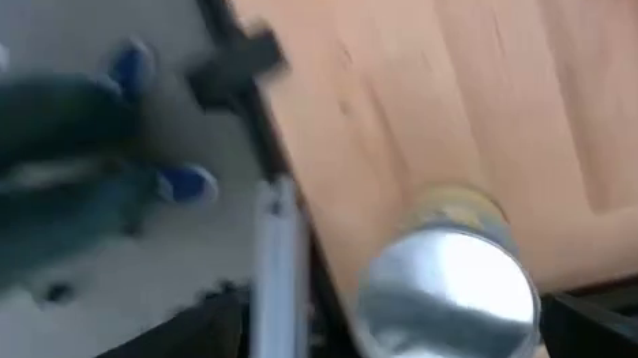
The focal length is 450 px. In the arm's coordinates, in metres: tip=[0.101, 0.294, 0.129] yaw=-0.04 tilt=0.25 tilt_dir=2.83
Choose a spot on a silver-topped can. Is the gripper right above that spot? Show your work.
Silver-topped can: pixel (447, 309)
Spot straight below the gripper: (418, 247)
Gap right in the picture ≈ 0.011 m
Gap up in the picture ≈ -0.022 m
Picture right, in the arm's axes = (cos(yaw), sin(yaw)) = (cos(-0.04), sin(-0.04)) = (0.999, -0.040)
Picture up, in the arm's axes = (-sin(yaw), cos(yaw)) = (0.040, 0.999)
Move = gap right × picture right + gap up × picture up = 0.011 × (0.999, -0.040) + (-0.022) × (0.040, 0.999) = (0.010, -0.022) m
New position = tip + move = (0.101, 0.294) + (0.010, -0.022) = (0.111, 0.272) m
Length of the move = √(0.010² + (-0.022)²) = 0.024 m
Lined up (within 0.02 m)? 0.024 ≥ 0.02, so no
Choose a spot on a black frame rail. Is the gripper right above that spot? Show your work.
Black frame rail: pixel (321, 287)
Spot straight below the gripper: (418, 247)
Gap right in the picture ≈ -0.068 m
Gap up in the picture ≈ -0.063 m
Picture right, in the arm's axes = (cos(yaw), sin(yaw)) = (cos(-0.04), sin(-0.04)) = (0.999, -0.040)
Picture up, in the arm's axes = (-sin(yaw), cos(yaw)) = (0.040, 0.999)
Move = gap right × picture right + gap up × picture up = -0.068 × (0.999, -0.040) + (-0.063) × (0.040, 0.999) = (-0.070, -0.060) m
New position = tip + move = (0.101, 0.294) + (-0.070, -0.060) = (0.031, 0.234) m
Length of the move = √((-0.070)² + (-0.060)²) = 0.092 m
Lined up (within 0.02 m)? 0.092 ≥ 0.02, so no
